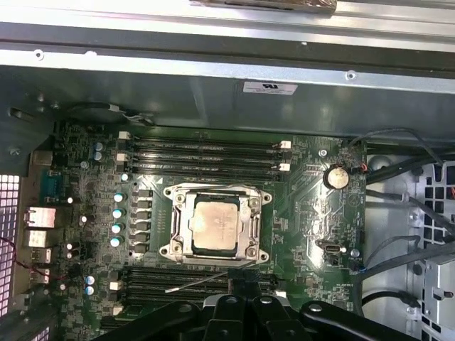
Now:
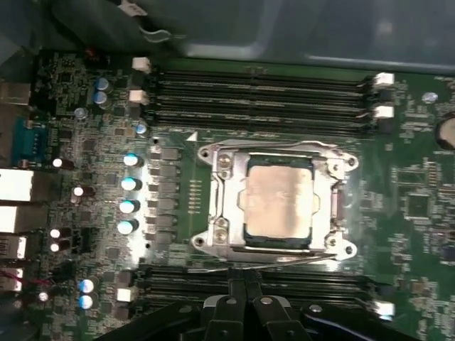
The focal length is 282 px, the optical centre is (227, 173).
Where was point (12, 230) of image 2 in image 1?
[43, 245]
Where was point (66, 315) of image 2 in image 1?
[77, 298]
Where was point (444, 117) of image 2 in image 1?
[331, 167]
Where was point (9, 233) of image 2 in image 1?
[41, 247]
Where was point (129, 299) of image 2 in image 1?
[117, 288]
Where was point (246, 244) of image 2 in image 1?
[194, 253]
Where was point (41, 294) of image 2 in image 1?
[61, 285]
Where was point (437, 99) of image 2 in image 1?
[327, 154]
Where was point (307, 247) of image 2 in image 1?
[234, 255]
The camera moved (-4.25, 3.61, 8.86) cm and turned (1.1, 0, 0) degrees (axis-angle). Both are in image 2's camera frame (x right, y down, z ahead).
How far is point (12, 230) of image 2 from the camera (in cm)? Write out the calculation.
Match in image 1: (43, 245)
Lens distortion: small
Corrected for the turn = (43, 245) rotated by (-1.1, 0, 0) degrees = (42, 251)
Shift in x = 42 - 12 = 30 px
Pixels from centre = 42 - 227 = -185 px
Depth = (focal length * move right - pixels from centre * move ahead) / shift = (282 * (-4.25) - (-185) * 8.86) / 30 = (-1198.5 - (-1639.1)) / 30 = 440.6 / 30 = 14.7 cm
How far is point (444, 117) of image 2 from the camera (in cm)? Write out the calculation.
Match in image 1: (331, 167)
Lens distortion: small
Corrected for the turn = (331, 167) rotated by (-1.1, 0, 0) degrees = (331, 172)
Shift in x = 331 - 444 = -113 px
Pixels from centre = 331 - 227 = 104 px
Depth = (focal length * move right - pixels from centre * move ahead) / shift = (282 * (-4.25) - 104 * 8.86) / (-113) = (-1198.5 - 921.44) / (-113) = -2119.94 / (-113) = 18.8 cm
